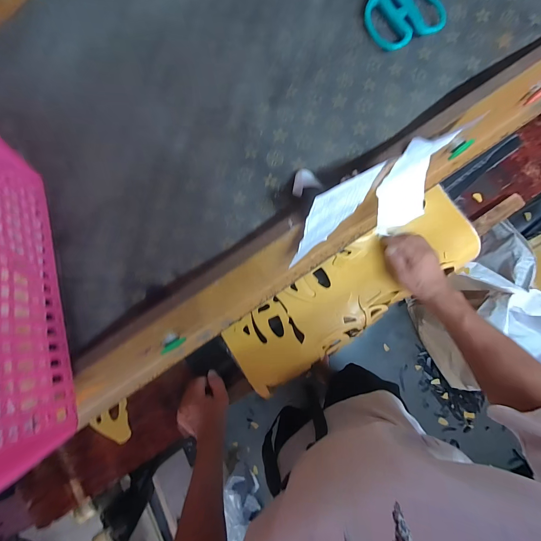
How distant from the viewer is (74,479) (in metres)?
0.58

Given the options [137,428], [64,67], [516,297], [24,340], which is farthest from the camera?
[516,297]

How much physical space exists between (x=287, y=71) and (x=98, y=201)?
273 millimetres

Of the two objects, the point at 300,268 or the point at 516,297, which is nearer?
the point at 300,268

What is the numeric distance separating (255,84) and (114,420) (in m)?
0.69

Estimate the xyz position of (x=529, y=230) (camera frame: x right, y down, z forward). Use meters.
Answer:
(1.122, -0.174, 1.192)

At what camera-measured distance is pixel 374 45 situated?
32.7cm

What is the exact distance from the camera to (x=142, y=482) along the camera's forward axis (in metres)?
0.67

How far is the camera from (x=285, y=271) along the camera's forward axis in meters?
0.54

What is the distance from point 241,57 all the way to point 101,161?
0.696ft

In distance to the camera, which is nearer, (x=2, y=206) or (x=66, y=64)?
(x=2, y=206)

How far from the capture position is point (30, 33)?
362 millimetres

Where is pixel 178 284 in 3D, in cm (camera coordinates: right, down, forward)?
(-10.4, 1.6, 30.8)

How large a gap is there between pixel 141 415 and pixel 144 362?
184 mm

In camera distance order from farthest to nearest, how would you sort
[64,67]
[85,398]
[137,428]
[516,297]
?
[516,297] → [137,428] → [85,398] → [64,67]

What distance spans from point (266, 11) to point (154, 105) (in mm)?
186

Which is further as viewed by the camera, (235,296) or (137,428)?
(137,428)

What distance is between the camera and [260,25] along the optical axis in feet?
1.13

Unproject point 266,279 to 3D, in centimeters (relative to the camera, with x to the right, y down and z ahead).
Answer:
(-0.8, 1.8, 54.2)

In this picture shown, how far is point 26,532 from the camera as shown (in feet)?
2.35

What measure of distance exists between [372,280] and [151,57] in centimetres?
50.7

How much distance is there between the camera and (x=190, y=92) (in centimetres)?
33.6

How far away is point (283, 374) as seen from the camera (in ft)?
1.84
